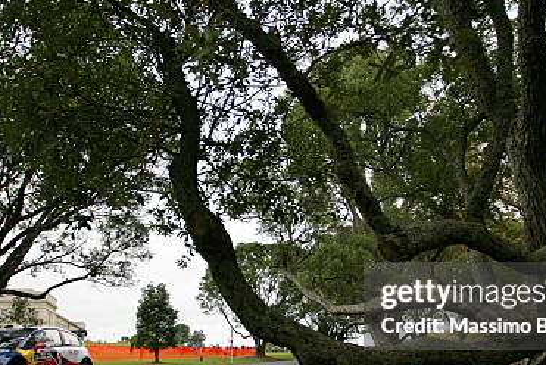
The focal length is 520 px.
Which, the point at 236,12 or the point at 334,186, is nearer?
the point at 236,12

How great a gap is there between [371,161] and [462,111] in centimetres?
432

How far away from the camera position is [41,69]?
660 centimetres

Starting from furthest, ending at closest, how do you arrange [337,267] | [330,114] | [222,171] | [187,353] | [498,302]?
[187,353], [337,267], [498,302], [222,171], [330,114]

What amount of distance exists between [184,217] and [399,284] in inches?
323

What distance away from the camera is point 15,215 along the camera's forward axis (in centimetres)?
1869

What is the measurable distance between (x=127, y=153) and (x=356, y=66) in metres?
11.2

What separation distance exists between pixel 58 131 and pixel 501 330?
7.38m

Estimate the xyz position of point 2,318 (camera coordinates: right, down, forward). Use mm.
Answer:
(-12991, 6554, 24911)

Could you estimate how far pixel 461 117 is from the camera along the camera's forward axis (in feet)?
45.7

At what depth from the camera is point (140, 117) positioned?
23.0ft

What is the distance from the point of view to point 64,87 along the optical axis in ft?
22.0

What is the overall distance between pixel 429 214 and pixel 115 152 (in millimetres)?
14278

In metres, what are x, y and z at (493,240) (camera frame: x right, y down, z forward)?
(2.75, 0.73, 6.39)

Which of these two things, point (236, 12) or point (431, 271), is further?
point (431, 271)

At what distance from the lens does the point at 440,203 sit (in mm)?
16233

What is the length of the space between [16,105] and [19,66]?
525 millimetres

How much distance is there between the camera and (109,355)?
3995 cm

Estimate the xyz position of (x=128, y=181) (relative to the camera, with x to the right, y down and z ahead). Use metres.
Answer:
(-2.22, 0.00, 8.05)

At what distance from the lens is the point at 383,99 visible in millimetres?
15061

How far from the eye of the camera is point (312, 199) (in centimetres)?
901

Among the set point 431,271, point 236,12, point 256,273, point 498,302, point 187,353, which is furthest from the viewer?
point 187,353

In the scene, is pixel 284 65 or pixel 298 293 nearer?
pixel 284 65
